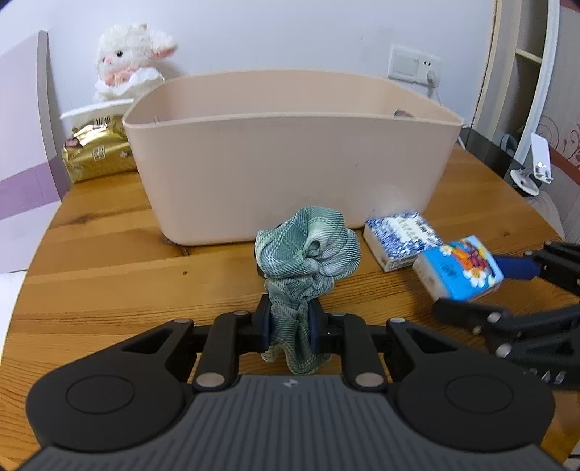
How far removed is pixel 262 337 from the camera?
97 millimetres

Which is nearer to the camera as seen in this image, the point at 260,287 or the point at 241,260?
the point at 260,287

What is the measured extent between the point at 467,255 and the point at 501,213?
22.7 cm

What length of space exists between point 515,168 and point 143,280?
0.844m

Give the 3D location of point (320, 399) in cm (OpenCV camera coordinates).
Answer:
(0.7, 3.7, 5.3)

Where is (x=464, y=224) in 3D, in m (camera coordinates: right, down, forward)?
(0.212, -0.014, 0.280)

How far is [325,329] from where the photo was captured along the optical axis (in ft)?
0.325

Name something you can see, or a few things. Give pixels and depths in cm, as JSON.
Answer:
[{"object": "green plaid scrunchie", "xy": [308, 250], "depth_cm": 13.1}, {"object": "white plush lamb", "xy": [127, 58], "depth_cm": 31.4}, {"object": "blue-and-white patterned tissue pack", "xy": [402, 239], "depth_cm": 22.1}, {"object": "wooden table", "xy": [109, 261], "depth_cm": 21.5}, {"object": "beige plastic bin", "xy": [290, 159], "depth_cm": 17.5}, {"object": "gold packet", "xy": [98, 149], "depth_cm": 29.7}]

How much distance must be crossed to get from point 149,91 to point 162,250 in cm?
16.6

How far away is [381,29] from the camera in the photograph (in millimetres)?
476

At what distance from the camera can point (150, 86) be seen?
35.1 centimetres

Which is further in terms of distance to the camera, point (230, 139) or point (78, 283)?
point (78, 283)

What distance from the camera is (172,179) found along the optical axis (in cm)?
17.0

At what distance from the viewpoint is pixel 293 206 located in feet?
0.686

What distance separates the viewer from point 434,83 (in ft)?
1.939

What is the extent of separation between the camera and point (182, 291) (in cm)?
19.9

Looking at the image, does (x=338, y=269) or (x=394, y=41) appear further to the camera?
(x=394, y=41)

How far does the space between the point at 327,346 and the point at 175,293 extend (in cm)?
14.6
